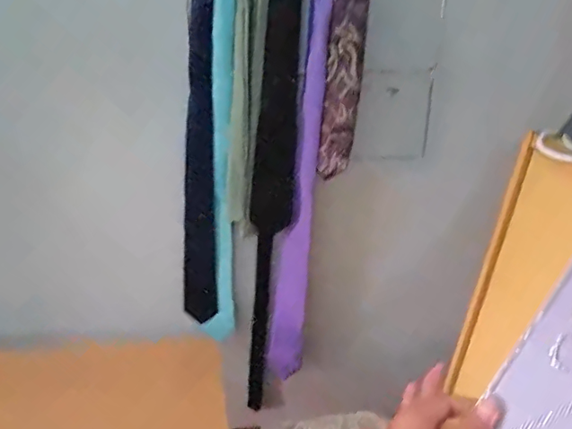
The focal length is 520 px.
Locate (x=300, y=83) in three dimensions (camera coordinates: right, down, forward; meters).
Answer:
(0.026, -0.237, 0.939)

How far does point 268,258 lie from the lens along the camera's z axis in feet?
3.610

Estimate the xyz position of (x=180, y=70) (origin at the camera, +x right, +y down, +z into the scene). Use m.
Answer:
(-0.175, -0.237, 0.862)

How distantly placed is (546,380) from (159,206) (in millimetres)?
759

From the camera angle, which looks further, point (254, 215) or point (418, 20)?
point (254, 215)

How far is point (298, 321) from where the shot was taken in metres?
1.208

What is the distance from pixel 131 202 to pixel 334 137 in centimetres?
38.2

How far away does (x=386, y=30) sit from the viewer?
0.891 metres

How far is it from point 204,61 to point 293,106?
0.179 metres

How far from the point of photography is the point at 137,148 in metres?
0.826

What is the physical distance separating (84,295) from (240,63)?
0.513 meters

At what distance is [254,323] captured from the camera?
3.888 ft

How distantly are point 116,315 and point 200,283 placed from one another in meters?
0.185

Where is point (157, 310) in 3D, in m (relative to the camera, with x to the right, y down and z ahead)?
(-0.276, 0.208, 1.111)

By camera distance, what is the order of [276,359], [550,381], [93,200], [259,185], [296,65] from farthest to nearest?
[276,359]
[259,185]
[296,65]
[93,200]
[550,381]

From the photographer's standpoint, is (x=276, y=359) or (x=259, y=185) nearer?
(x=259, y=185)

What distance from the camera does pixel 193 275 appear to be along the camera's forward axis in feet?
3.670

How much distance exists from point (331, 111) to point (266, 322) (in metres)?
0.521

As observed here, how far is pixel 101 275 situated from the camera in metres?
0.968

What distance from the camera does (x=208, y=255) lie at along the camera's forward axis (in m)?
1.116

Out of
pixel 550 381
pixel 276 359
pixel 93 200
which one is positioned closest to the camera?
pixel 550 381

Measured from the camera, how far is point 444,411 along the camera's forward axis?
37.9 centimetres

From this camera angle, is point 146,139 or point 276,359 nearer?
point 146,139
